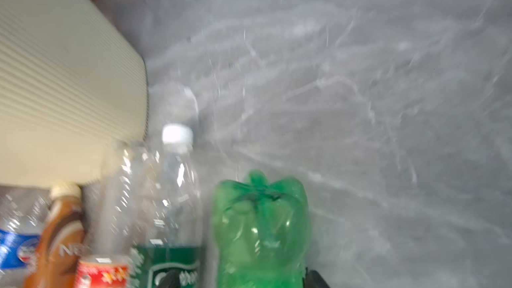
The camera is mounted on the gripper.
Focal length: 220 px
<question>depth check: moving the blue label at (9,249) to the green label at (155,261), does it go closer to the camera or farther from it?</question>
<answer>closer</answer>
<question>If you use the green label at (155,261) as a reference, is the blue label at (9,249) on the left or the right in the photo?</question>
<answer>left</answer>
